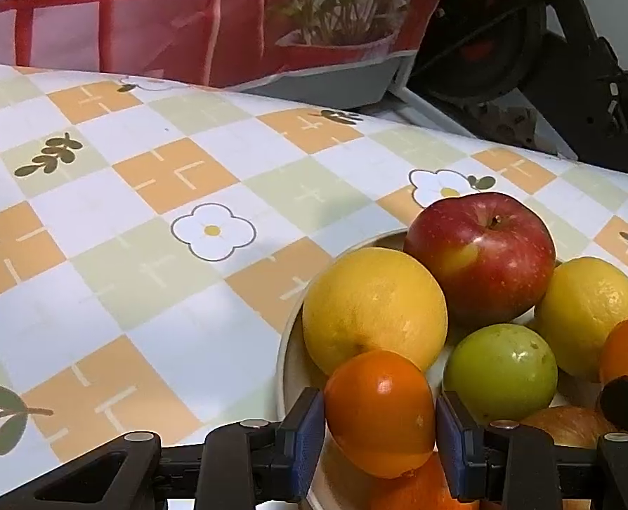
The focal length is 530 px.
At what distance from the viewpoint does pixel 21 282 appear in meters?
0.223

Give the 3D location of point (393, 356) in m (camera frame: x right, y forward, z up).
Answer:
(0.023, 0.152, -0.030)

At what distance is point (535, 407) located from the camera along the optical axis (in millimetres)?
179

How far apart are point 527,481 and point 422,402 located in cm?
6.7

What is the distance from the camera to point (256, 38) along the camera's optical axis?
880 millimetres

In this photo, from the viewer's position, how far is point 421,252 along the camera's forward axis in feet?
0.730

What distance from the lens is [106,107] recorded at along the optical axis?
333 millimetres

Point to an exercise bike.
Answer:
[599, 35]

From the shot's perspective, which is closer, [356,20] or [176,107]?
[176,107]

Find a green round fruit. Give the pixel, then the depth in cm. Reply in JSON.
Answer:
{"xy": [501, 370], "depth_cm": 18.1}

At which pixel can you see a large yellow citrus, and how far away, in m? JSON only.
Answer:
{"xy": [374, 309], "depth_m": 0.181}

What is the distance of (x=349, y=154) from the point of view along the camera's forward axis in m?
0.343

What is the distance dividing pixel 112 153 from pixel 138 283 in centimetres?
10.5

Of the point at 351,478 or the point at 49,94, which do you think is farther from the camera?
the point at 49,94

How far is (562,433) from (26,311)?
0.223m

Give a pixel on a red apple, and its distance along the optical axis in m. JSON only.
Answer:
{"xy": [481, 256], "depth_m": 0.209}

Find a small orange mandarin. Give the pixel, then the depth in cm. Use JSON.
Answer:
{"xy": [379, 412], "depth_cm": 13.9}

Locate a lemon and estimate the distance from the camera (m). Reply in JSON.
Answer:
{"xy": [589, 312], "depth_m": 0.206}

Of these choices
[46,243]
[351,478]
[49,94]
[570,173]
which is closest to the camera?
[351,478]

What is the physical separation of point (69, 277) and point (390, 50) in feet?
3.530

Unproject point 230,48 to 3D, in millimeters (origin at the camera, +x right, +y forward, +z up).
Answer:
(-152, 858, 357)

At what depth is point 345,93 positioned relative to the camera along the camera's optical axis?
1161 millimetres

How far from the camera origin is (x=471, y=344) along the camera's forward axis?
0.193 meters
